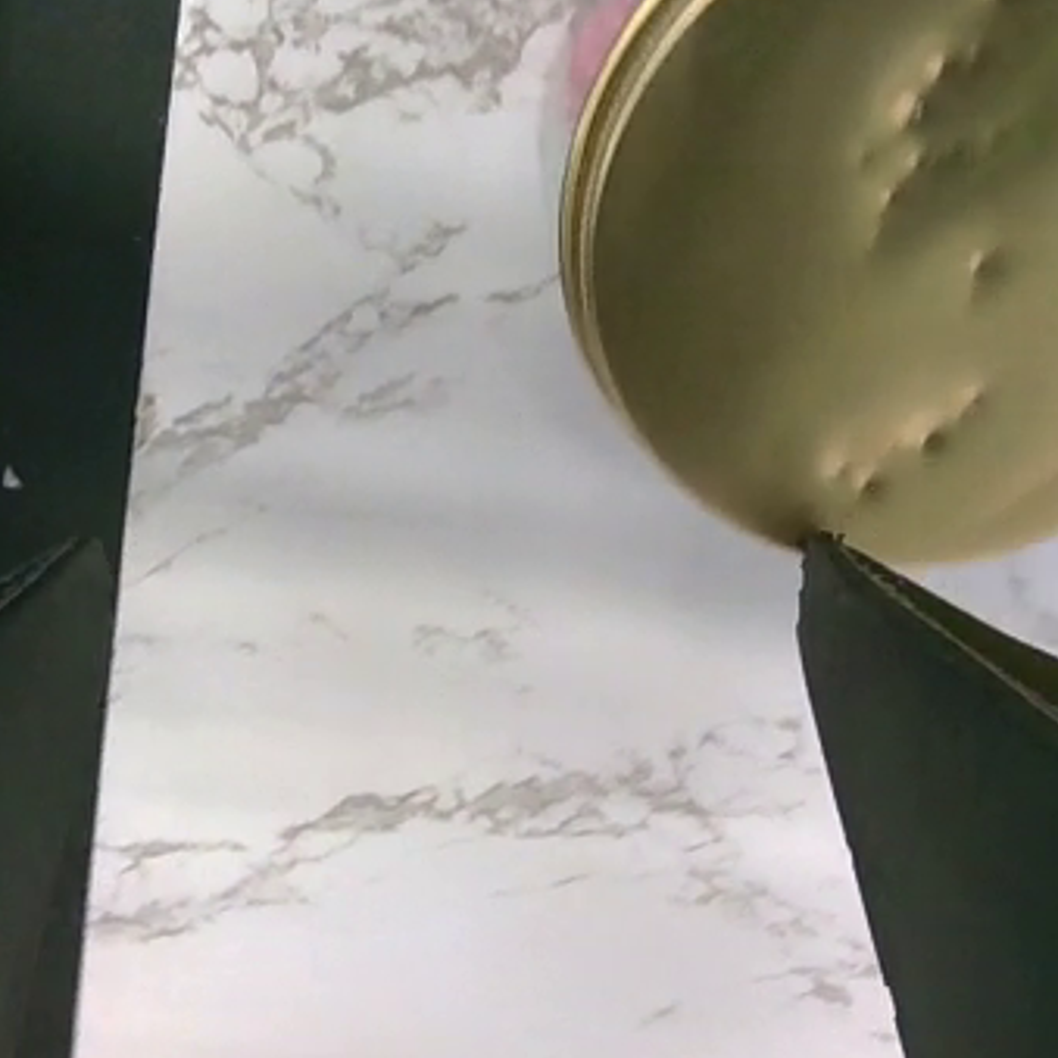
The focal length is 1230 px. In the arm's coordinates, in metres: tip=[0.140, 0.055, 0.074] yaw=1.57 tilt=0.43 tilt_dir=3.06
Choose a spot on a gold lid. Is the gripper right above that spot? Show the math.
Gold lid: pixel (953, 154)
Where the gripper would land: (437, 363)
Gap right in the picture ≈ 0.055 m
Gap up in the picture ≈ 0.051 m
Picture right, in the arm's axes = (cos(yaw), sin(yaw)) = (cos(1.57), sin(1.57)) = (0.001, 1.000)
Picture up, in the arm's axes = (-sin(yaw), cos(yaw)) = (-1.000, 0.001)
Move = gap right × picture right + gap up × picture up = 0.055 × (0.001, 1.000) + 0.051 × (-1.000, 0.001) = (-0.051, 0.055) m
Goal = tip + move = (0.140, 0.055) + (-0.051, 0.055) = (0.089, 0.110) m
Distance to move = √((-0.051)² + 0.055²) = 0.075 m
Lined up (within 0.02 m)? 0.075 ≥ 0.02, so no
